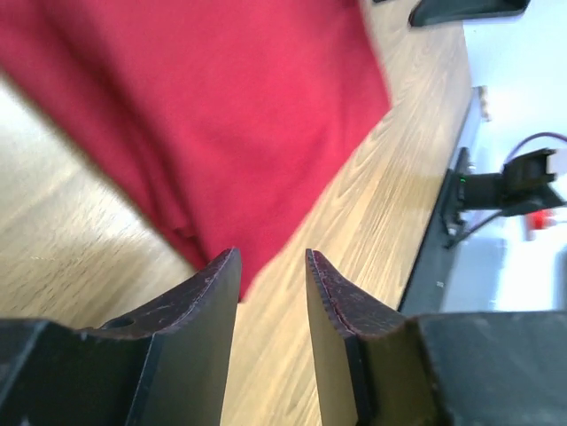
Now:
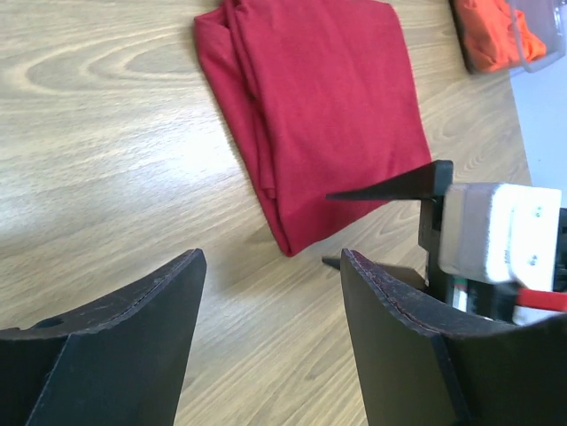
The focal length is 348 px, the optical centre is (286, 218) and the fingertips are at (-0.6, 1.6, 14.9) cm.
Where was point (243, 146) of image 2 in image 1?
[114, 174]
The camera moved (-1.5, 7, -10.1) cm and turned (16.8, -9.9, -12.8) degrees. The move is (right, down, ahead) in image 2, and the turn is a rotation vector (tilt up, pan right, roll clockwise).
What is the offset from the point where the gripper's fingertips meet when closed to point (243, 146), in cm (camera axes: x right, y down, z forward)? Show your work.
In image 1: (114, 174)
Lens distortion: small
Corrected for the turn = (114, 174) rotated by (-16.8, 9.9, 12.8) degrees = (186, 248)
Shift in y = 248 - 146 = 102 px
Pixels from centre = 248 - 218 = 30 px
Depth = (focal length * move down - pixels from centre * move ahead) / shift = (348 * 7 - 30 * (-10.1)) / 102 = (2436 - (-303)) / 102 = 2739 / 102 = 26.9 cm
Right of the camera = (x - centre x) * depth / focal length = (243 - 286) * 26.9 / 348 = -3.3 cm
Down from the camera = (y - centre y) * depth / focal length = (146 - 218) * 26.9 / 348 = -5.6 cm
From the fingertips = (right, down, depth) - fingertips = (-3.3, -5.6, 26.9) - (-0.6, 1.6, 14.9) = (-2.7, -7.2, 12.0) cm
Would closing now pinch that exact spot? no
